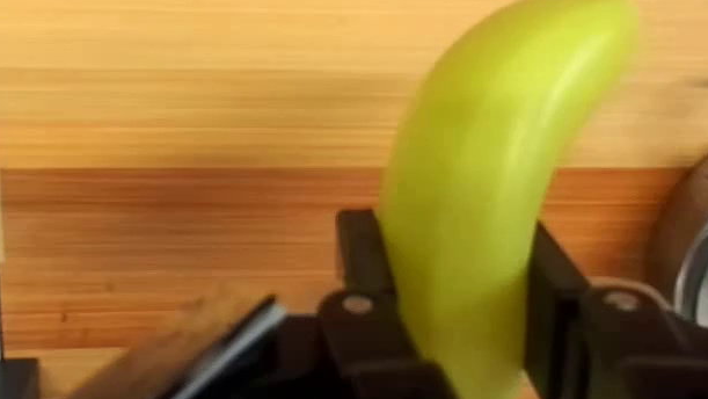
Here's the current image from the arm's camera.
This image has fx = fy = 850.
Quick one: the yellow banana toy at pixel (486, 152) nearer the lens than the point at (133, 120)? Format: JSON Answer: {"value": true}
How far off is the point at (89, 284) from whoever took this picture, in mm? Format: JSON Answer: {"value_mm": 260}
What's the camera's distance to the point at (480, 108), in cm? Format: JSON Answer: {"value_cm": 14.3}
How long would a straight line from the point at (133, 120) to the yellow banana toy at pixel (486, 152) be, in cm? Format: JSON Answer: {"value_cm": 13.9}
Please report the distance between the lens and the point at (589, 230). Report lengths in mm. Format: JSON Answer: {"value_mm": 279}
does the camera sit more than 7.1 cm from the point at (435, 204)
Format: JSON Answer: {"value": true}
